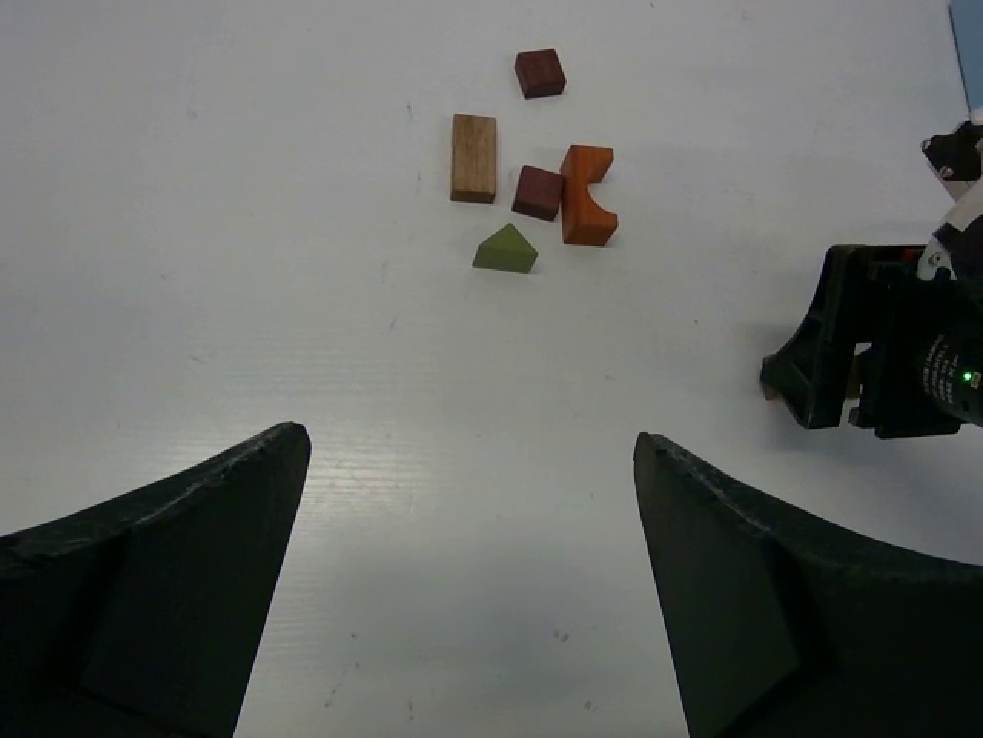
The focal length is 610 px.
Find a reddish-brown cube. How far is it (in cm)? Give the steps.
Position in the image: (541, 76)
Edge pixels: (536, 51), (544, 95)
Apparent size = sqrt((544 - 536)^2 + (95 - 51)^2) = 45 px
True size ≈ 3.2 cm
Depth = focal length * true size / apparent size = 610 * 3.2 / 45 = 43.4 cm
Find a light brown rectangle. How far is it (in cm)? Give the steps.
Position in the image: (476, 134)
Edge pixels: (473, 201), (475, 115)
Apparent size = sqrt((475 - 473)^2 + (201 - 115)^2) = 86 px
True size ≈ 6.1 cm
Depth = focal length * true size / apparent size = 610 * 6.1 / 86 = 43.3 cm
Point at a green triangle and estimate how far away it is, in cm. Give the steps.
Position in the image: (507, 252)
Edge pixels: (480, 244), (535, 251)
Apparent size = sqrt((535 - 480)^2 + (251 - 244)^2) = 55 px
True size ≈ 3.4 cm
Depth = focal length * true size / apparent size = 610 * 3.4 / 55 = 37.7 cm
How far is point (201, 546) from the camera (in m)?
0.099
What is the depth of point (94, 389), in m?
0.342
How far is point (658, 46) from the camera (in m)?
0.469
